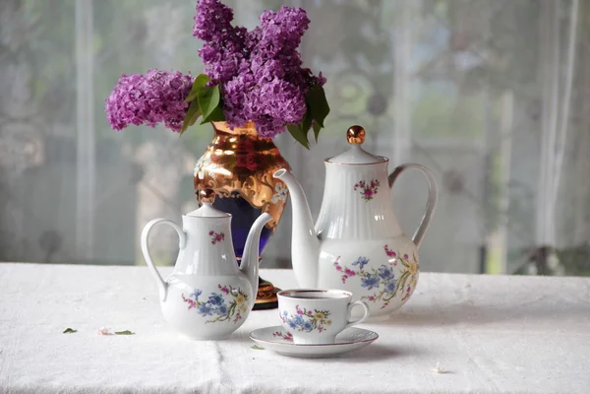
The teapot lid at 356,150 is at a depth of 1.44m.
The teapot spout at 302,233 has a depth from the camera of 1.41m.
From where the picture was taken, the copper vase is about 1.45m away.
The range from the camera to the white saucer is 1.24m.
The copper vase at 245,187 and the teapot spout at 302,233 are 0.10m apart.
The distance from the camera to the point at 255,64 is 1.41m.
